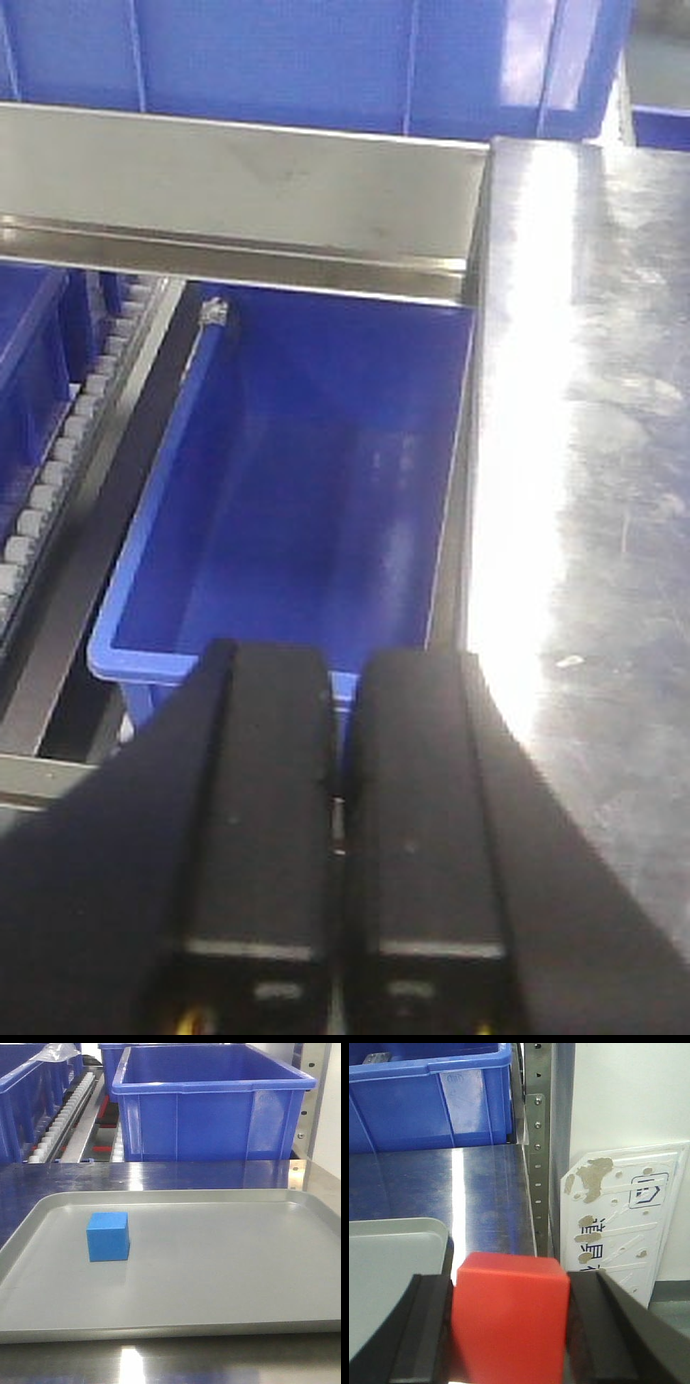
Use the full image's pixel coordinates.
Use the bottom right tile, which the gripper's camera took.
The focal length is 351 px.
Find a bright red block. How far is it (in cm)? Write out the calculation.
Location: (509, 1316)
Opposite edges: (450, 1315), (567, 1324)
Size in the image = sqrt((567 - 450)**2 + (1324 - 1315)**2) = 117 px
Physical size ~ 3.2 cm
Depth = focal length * physical size / size in the image = 351 * 3.2 / 117 = 9.6 cm
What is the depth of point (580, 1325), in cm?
9.8
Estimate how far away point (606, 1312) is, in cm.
9.3
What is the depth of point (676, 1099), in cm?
76.6
